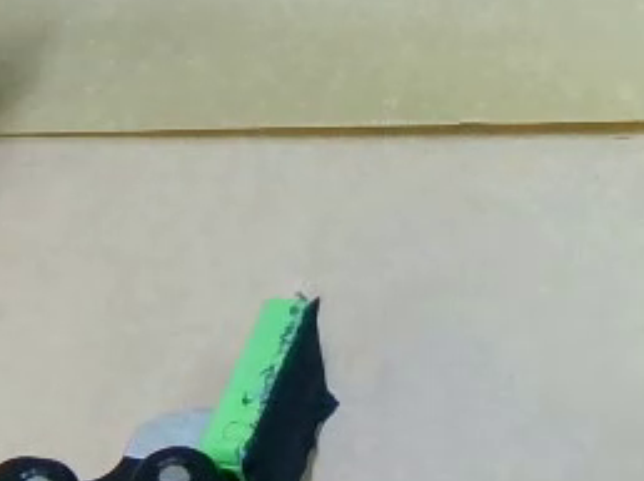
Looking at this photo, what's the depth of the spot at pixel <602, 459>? roughly 5.5 in
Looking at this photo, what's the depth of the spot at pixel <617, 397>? roughly 5.7 in
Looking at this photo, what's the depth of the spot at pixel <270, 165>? roughly 7.0 in
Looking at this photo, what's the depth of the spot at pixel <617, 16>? roughly 7.4 in
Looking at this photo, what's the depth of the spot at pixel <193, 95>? roughly 7.4 in
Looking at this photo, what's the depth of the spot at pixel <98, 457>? roughly 6.0 in
